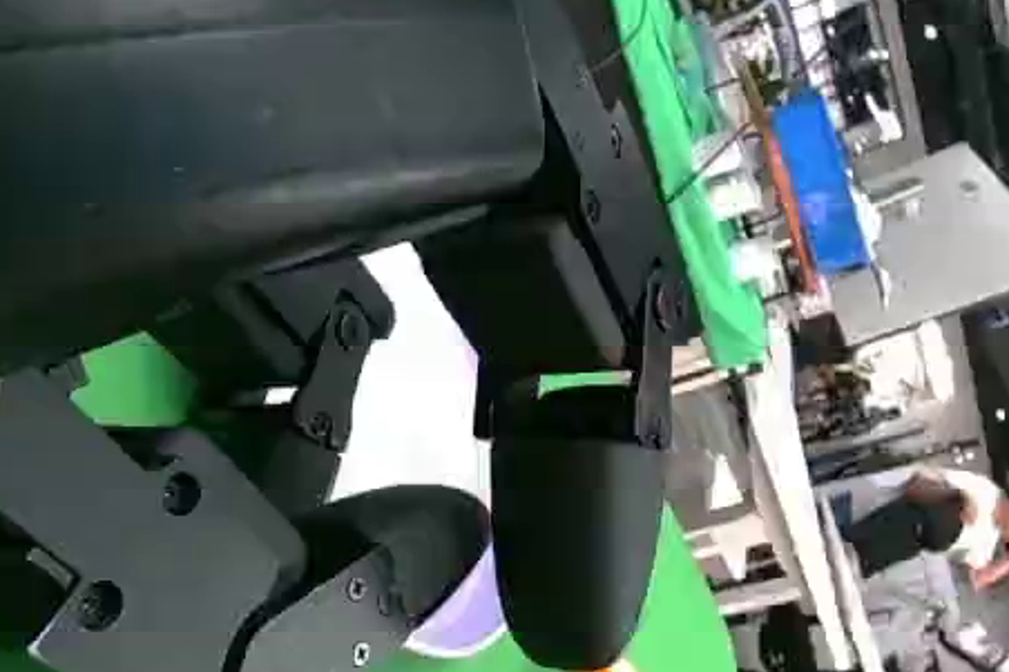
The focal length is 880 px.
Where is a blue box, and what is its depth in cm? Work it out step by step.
Location: (818, 184)
Endpoints: (793, 91), (847, 271)
Span in pixels = sqrt((847 - 793)**2 + (271 - 91)**2) = 188 px
Actual span ~ 25.1 cm
Distance from the camera = focal length * actual span / span in pixels = 880 * 25.1 / 188 = 117.5 cm
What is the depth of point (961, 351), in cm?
563.8
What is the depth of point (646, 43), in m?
1.001
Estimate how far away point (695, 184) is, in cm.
108.1
